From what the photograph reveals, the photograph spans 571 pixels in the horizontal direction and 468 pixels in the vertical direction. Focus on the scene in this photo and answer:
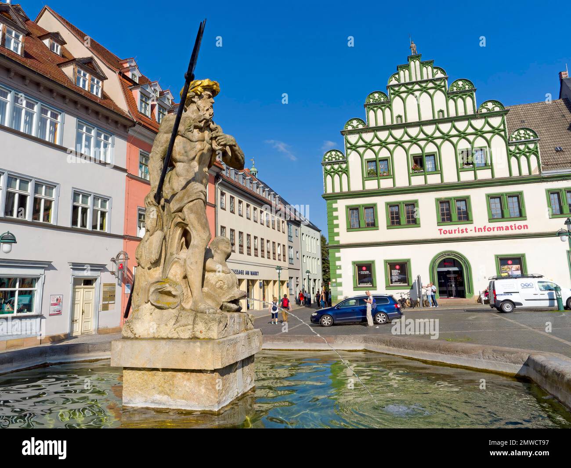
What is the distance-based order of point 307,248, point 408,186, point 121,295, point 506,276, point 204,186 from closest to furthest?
point 204,186, point 121,295, point 506,276, point 408,186, point 307,248

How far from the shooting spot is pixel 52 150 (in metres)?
16.9

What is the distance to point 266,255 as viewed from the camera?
4178cm

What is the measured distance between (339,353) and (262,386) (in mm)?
3398

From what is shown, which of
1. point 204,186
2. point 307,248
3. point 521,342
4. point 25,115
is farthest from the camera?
point 307,248

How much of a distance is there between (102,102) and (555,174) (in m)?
28.8

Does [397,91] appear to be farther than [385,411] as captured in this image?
Yes

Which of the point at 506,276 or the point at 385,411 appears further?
the point at 506,276

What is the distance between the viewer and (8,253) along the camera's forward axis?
564 inches

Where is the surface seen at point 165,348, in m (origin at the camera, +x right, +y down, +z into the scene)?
(-1.22, 1.16, 4.01)

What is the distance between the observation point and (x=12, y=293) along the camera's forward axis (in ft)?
48.8

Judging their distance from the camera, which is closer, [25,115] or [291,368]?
[291,368]

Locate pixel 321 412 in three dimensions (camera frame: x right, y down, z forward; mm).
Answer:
(372, 1835, 4043)

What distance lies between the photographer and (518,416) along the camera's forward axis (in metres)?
3.79

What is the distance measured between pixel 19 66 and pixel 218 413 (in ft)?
55.5

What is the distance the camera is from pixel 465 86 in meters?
29.2

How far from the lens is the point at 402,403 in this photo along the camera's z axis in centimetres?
434

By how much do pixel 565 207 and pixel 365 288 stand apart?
14.6 m

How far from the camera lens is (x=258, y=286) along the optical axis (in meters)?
38.6

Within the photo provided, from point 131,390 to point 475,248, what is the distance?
2788 centimetres

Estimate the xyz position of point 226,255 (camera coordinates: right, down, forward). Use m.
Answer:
(-0.78, 0.29, 5.23)

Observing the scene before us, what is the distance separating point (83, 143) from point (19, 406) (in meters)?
17.0

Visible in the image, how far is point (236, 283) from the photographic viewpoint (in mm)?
5133
